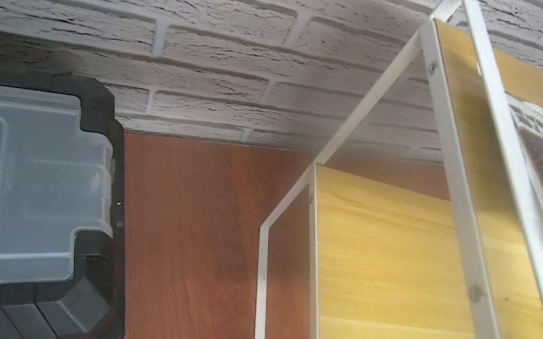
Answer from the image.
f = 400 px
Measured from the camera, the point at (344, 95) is 53.5 cm away.
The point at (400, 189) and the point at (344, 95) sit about 17.2 cm from each other.
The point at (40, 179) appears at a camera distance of 27.1 cm.
